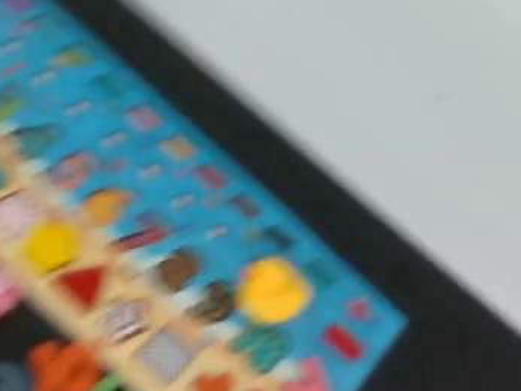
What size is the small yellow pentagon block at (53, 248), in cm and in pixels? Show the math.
Actual span: about 3.3 cm
Opposite edges: (42, 226), (62, 266)
Apparent span = sqrt((62 - 42)^2 + (266 - 226)^2) = 45 px
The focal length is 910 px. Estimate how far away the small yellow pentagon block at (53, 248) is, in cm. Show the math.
Distance from the camera = focal length * actual span / apparent span = 910 * 3.3 / 45 = 66.7 cm
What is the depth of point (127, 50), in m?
0.776
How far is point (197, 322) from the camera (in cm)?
66.8
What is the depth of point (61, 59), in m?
0.743
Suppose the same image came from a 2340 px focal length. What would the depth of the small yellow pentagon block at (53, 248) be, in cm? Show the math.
Distance from the camera = focal length * actual span / apparent span = 2340 * 3.3 / 45 = 171.6 cm
